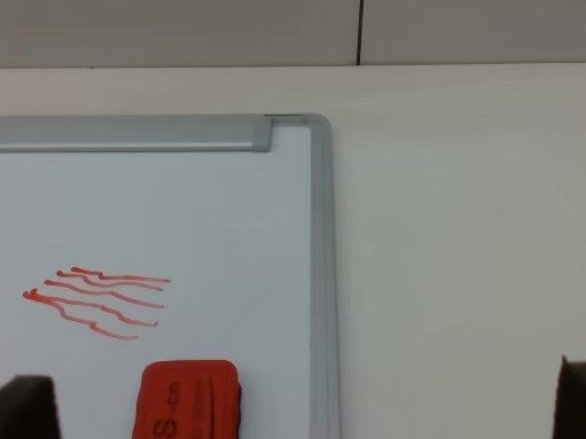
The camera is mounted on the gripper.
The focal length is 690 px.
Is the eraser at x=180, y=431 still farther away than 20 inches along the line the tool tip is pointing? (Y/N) N.
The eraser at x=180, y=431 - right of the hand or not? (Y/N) N.
